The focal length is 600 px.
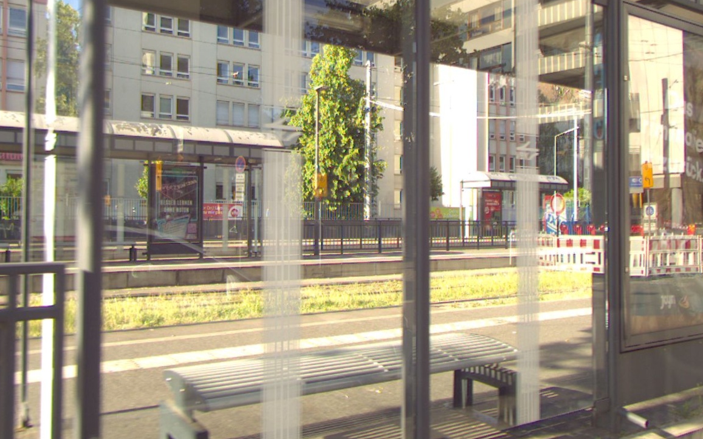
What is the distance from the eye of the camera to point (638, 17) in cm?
361

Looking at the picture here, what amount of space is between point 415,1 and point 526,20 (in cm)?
75

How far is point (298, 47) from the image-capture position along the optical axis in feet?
7.30

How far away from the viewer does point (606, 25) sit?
3.39 metres

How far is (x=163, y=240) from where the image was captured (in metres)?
14.4

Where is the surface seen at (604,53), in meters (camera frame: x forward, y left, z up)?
(3.39, -1.35, 0.86)

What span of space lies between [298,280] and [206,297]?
2.60 metres

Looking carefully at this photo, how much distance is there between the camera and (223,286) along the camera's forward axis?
11.3 meters

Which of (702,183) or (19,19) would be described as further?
(702,183)

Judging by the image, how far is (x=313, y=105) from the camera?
43.9 m

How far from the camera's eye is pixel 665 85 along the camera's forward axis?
3800 millimetres

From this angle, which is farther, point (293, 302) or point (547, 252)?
point (547, 252)

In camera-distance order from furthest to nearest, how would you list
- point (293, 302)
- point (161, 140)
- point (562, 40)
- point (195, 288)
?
point (161, 140) → point (195, 288) → point (293, 302) → point (562, 40)

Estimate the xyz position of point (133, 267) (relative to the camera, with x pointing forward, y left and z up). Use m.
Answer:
(11.06, 4.17, -0.89)

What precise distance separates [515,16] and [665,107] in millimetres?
1365

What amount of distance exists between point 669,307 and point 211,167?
46.3m

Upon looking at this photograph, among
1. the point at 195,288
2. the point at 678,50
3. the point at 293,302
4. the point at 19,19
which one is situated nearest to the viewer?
the point at 19,19

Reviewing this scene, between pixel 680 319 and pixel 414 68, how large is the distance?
8.22 ft

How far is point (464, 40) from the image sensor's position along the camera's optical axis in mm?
5433

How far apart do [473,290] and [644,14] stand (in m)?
8.22

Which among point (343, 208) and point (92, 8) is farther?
point (343, 208)

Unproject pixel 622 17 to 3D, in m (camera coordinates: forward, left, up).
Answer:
(3.54, -1.50, 1.09)

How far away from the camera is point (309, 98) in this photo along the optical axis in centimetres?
4416
